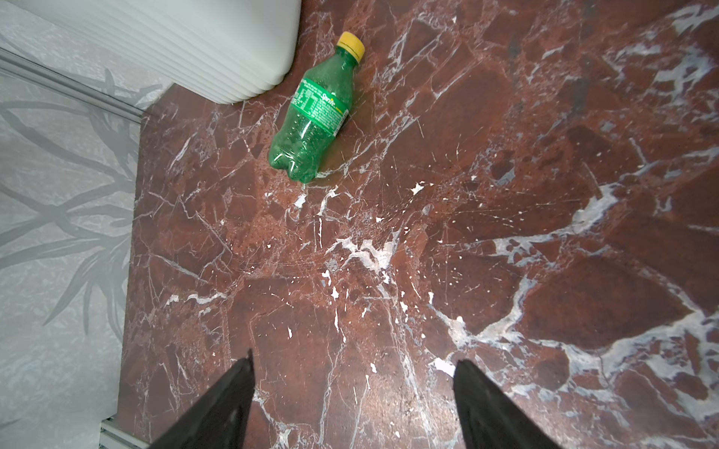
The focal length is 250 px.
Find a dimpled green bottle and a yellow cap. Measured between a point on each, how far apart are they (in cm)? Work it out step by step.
Dimpled green bottle: at (320, 105), depth ~ 27.0 cm
Yellow cap: at (348, 41), depth ~ 27.2 cm
Gap in the image plane ~ 7.2 cm
Depth gap = 27.2 - 27.0 = 0.2 cm
Total distance = sqrt(gap in the image plane**2 + depth gap**2) = sqrt(7.2**2 + 0.2**2) = 7.2 cm
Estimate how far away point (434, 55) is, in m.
0.264
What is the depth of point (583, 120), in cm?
19.4
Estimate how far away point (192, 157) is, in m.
0.507
